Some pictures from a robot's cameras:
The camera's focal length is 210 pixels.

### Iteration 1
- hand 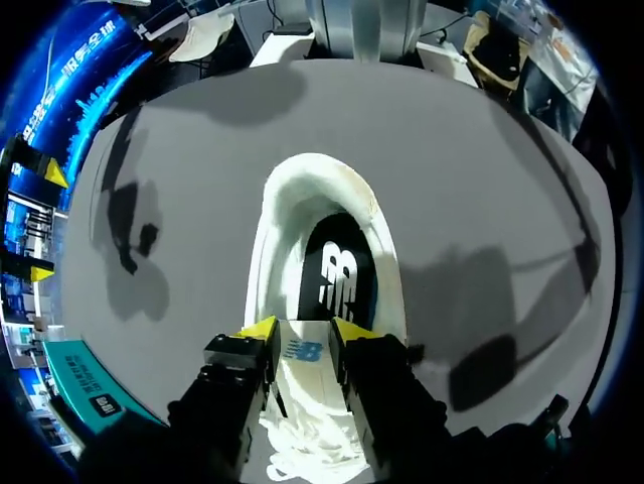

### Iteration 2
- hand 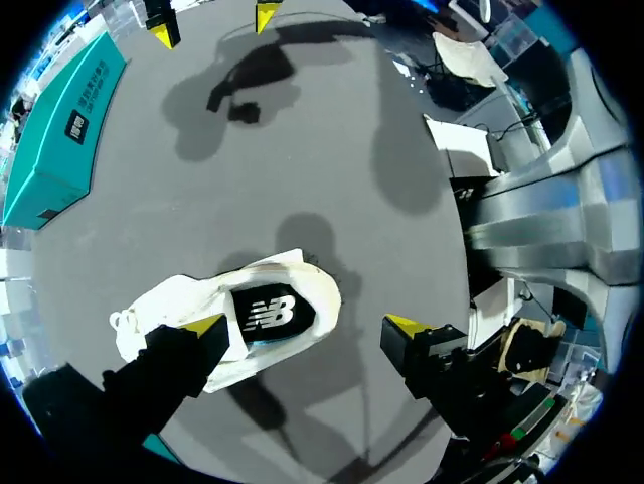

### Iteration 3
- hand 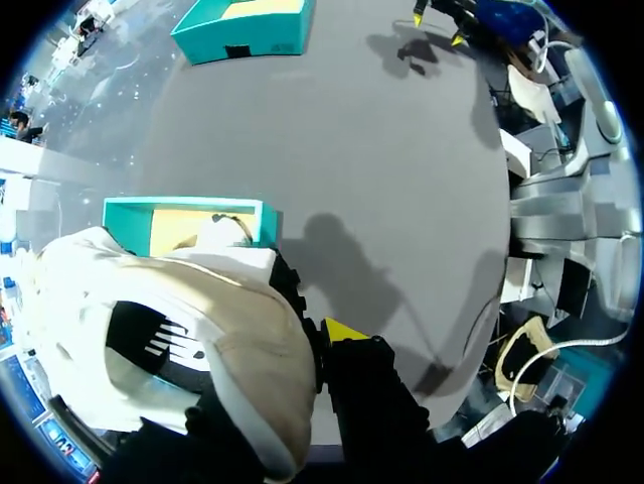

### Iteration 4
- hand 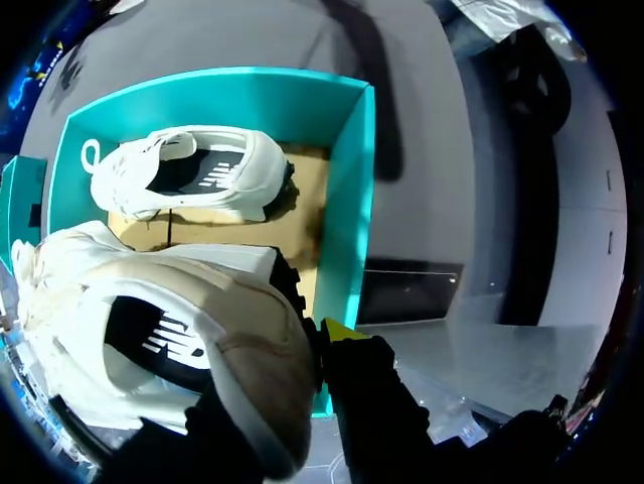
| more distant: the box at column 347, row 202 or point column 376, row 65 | Point column 376, row 65. |
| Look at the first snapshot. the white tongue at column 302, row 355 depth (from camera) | 123 mm. |
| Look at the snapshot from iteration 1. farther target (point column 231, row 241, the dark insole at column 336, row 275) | Point column 231, row 241. |
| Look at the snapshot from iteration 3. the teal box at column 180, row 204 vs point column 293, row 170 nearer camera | The teal box at column 180, row 204. |
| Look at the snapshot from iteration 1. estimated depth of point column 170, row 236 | 223 mm. |
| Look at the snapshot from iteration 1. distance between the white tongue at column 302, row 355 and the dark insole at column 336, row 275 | 59 mm. |
